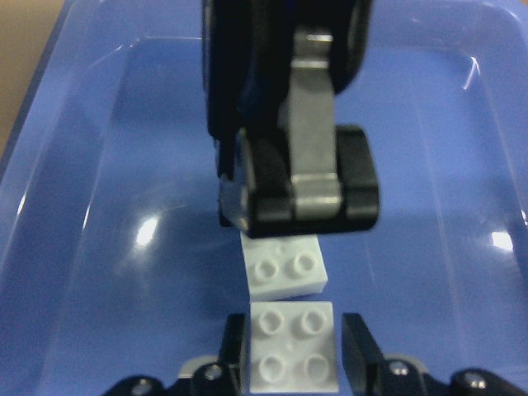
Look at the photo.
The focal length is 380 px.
Q: in the tool frame, how should the end effector translate to align with the block @ [292, 333]? [centimetres] Roughly is fine.
left by 0 centimetres, then up by 1 centimetre

